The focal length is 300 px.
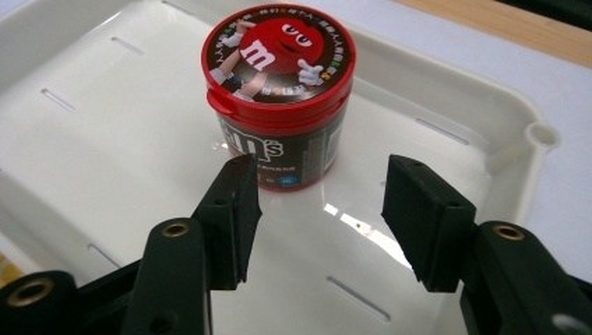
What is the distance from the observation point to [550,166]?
0.184 meters

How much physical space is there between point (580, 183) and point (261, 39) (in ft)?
0.658

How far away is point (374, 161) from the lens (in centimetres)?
18.2

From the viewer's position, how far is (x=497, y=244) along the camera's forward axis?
0.212 feet

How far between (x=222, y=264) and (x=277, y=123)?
0.193ft

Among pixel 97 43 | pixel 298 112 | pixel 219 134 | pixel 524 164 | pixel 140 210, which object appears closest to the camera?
pixel 298 112

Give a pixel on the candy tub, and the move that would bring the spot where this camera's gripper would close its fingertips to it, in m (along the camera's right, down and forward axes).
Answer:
(279, 98), offset (-0.015, -0.034, 0.000)

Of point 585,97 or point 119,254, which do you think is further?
point 585,97

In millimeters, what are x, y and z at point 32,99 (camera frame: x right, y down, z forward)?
(-180, -47, 206)

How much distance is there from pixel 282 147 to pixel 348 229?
6.3 centimetres

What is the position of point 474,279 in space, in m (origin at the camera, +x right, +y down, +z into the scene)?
(0.043, 0.027, 0.072)

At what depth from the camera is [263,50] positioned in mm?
122

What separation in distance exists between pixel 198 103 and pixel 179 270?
0.538 feet

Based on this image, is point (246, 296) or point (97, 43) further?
point (97, 43)

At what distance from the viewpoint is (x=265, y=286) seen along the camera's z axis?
0.495 ft

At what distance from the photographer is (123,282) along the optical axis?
0.221 ft

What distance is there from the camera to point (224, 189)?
0.082 meters

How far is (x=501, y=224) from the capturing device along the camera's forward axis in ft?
0.236
